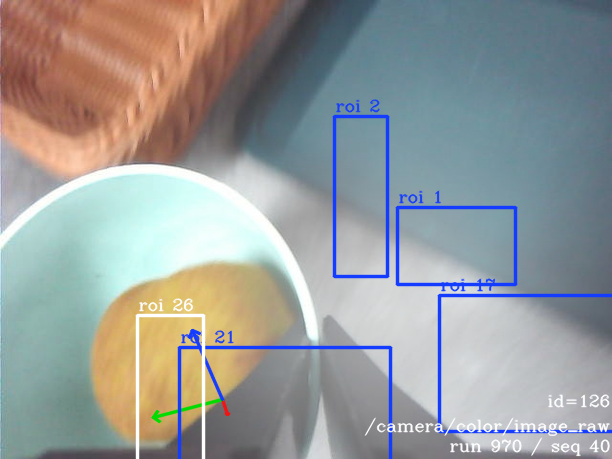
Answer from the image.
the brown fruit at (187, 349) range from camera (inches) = 5.0
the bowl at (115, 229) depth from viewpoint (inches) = 6.2
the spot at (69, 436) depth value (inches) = 6.0
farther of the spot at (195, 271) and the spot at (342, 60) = spot at (342, 60)
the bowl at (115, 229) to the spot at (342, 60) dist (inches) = 6.2
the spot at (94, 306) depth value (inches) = 6.6
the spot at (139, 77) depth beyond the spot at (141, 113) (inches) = 3.1
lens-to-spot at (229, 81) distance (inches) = 10.4
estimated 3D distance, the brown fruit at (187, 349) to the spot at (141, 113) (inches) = 4.7
